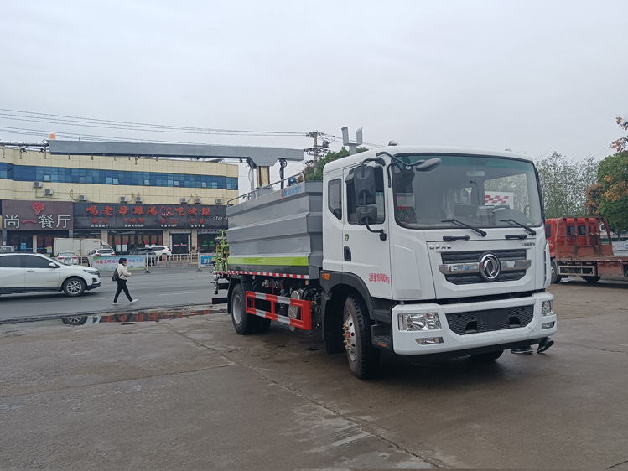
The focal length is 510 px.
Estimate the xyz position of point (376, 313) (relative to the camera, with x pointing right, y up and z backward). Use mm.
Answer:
(710, -885, -5781)

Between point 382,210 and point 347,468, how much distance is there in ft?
9.14

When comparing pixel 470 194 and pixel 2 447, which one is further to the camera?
pixel 470 194

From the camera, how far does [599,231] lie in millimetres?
19375

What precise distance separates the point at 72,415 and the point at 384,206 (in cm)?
406

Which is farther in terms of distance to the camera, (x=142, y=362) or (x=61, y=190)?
(x=61, y=190)

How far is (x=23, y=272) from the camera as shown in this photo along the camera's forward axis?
17328 millimetres

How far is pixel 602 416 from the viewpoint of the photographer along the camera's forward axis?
4.79 meters

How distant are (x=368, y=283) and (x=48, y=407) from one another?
12.7 feet

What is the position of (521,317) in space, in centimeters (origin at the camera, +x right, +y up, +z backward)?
(237, -94, -586)

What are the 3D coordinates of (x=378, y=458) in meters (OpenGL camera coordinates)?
(0.51, -1.77, -4.06)

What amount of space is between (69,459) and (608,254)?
20.1 m

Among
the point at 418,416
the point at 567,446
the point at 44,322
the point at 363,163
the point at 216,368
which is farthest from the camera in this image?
the point at 44,322

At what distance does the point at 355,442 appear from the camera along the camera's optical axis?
4406 millimetres

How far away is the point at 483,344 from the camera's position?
18.1 feet

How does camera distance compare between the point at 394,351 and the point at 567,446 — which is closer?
the point at 567,446

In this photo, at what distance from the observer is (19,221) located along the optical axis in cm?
4534

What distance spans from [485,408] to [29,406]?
4996 mm

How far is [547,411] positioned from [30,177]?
5137cm

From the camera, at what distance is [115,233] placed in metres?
49.7

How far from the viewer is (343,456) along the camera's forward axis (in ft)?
13.6

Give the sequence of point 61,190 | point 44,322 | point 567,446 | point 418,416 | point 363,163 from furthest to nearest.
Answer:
point 61,190 → point 44,322 → point 363,163 → point 418,416 → point 567,446

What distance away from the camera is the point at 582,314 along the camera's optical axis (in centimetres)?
1151
